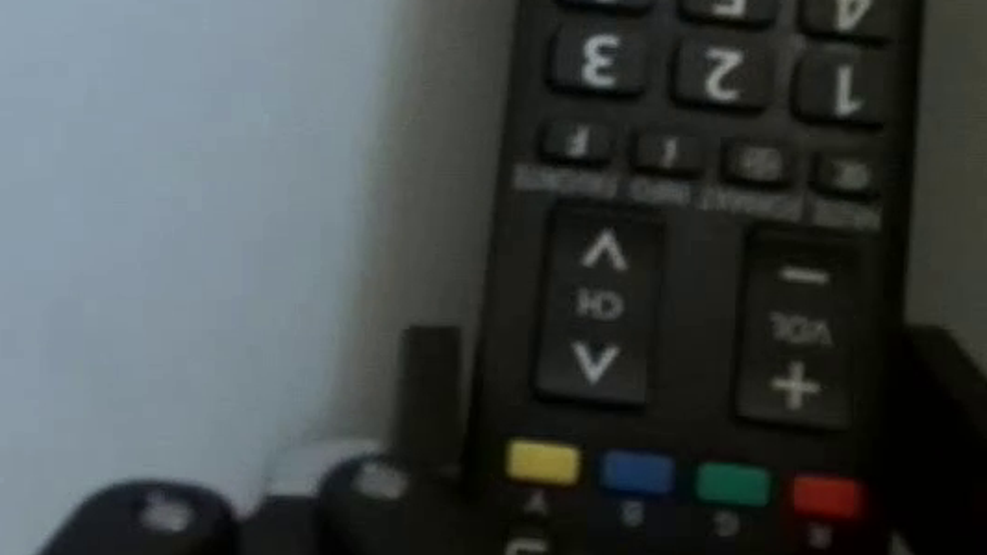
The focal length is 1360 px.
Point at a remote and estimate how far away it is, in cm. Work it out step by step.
Position in the image: (693, 280)
Edge pixels: (505, 121), (912, 147)
Span in the image = sqrt((912 - 505)**2 + (147 - 121)**2) = 408 px
Real span ~ 4.7 cm
Distance from the camera = focal length * real span / span in the image = 1360 * 4.7 / 408 = 15.7 cm
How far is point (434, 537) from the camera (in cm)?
11.2
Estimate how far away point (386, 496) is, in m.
0.121
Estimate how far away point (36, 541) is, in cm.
18.1
